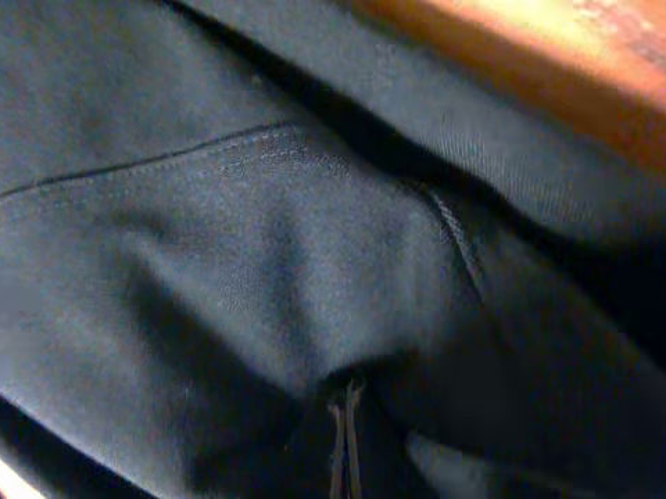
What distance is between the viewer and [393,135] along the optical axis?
3.72 inches

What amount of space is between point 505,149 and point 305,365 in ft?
0.221

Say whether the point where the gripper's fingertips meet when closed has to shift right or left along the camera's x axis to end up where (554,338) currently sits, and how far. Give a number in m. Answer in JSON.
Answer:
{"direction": "right", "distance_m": 0.039}

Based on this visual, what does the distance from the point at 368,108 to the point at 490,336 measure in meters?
0.053

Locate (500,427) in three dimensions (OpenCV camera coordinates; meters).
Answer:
(0.034, 0.037, 0.091)

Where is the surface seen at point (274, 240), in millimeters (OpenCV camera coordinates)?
(-14, -2, 111)

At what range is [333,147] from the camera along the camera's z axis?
10.0cm

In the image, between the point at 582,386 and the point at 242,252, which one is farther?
the point at 242,252

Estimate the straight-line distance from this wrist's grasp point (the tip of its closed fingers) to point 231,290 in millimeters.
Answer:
45

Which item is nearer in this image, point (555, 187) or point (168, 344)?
point (555, 187)

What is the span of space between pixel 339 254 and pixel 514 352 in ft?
0.138

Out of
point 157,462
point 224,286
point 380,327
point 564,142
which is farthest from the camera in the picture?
point 157,462

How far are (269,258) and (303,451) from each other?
2.16 inches

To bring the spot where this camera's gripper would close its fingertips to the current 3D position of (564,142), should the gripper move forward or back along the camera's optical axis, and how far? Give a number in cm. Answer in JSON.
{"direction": "back", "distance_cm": 1.8}

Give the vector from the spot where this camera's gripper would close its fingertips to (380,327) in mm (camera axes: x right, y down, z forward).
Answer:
(8, -17, 4)

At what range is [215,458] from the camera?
0.132 meters

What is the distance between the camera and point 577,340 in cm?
8.2

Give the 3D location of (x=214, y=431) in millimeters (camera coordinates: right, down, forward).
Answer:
(-34, 52, 130)

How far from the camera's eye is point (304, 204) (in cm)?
10.6

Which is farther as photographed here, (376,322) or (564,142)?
(376,322)

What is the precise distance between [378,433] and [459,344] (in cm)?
2.9

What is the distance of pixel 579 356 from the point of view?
83 mm

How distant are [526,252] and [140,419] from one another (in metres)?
0.125

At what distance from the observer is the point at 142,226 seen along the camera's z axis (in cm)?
13.7

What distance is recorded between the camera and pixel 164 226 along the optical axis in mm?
132

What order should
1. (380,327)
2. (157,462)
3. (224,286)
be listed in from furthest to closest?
(157,462) → (224,286) → (380,327)

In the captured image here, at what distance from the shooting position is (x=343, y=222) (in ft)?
0.333
